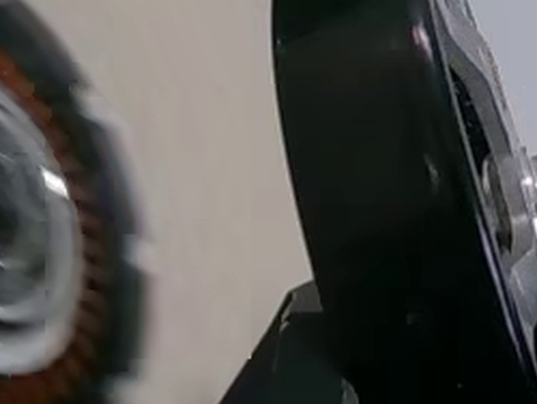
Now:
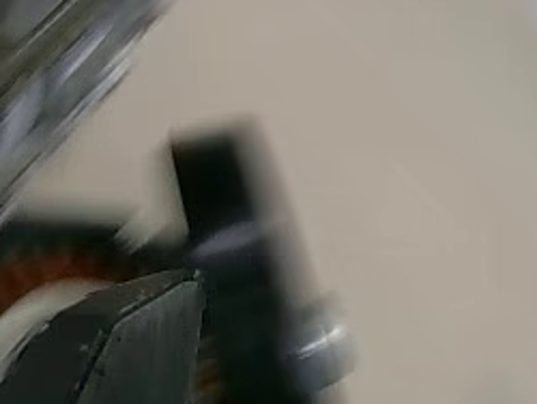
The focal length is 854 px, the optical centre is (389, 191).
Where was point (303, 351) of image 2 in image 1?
moved
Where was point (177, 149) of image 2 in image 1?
moved
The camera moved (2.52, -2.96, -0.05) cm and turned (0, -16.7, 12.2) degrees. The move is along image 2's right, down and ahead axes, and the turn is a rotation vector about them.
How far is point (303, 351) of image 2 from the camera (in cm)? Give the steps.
Same point in image 1: it moved, so can't triangulate
Depth ≈ 13.5 cm
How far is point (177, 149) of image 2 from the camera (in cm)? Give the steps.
Same point in image 1: it moved, so can't triangulate
Depth ≈ 14.5 cm
